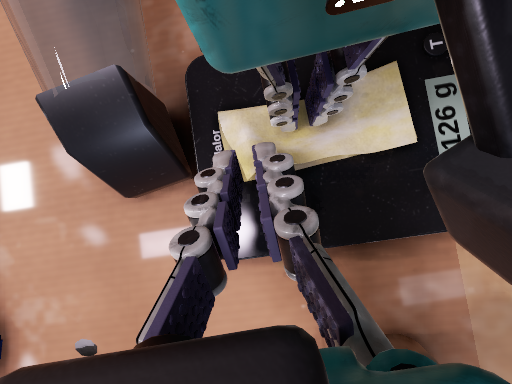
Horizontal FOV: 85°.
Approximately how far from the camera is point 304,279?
78 millimetres

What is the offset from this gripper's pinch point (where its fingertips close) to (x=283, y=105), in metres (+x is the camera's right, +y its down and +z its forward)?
(0.020, -0.042, 0.009)

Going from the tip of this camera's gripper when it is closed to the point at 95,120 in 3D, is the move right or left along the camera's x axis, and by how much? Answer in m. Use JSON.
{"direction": "left", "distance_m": 0.097}

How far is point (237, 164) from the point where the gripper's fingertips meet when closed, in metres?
0.014

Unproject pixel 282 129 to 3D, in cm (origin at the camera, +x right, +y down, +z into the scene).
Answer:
(2.0, -4.7, 20.8)

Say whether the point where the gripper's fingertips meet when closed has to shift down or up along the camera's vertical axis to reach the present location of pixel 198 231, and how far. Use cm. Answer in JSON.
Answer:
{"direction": "down", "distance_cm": 2.1}

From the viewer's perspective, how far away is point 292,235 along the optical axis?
0.088 metres

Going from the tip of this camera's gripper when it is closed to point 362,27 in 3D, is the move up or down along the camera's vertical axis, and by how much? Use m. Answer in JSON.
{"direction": "up", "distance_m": 0.036}

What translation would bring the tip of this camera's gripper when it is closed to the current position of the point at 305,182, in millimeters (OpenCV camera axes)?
(43, 0, 66)

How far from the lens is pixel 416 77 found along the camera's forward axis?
21.1 cm

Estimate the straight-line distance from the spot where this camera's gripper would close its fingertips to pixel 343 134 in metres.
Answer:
0.096

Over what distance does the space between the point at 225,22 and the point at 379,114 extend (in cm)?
16.9

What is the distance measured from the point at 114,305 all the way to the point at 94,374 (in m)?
0.258

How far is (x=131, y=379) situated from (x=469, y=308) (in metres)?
0.271

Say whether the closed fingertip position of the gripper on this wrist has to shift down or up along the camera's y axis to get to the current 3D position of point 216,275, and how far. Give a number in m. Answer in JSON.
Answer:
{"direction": "down", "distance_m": 0.037}

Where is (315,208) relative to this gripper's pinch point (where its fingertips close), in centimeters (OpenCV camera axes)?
(5.0, 2.0, 6.4)

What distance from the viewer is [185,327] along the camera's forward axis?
7.9cm

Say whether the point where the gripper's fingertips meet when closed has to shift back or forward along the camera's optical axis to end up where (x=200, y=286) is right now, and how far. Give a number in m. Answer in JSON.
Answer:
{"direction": "back", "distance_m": 0.060}

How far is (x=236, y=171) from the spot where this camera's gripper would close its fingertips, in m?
0.007

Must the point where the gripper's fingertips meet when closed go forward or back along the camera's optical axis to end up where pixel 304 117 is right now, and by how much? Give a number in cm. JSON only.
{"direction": "forward", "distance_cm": 6.7}
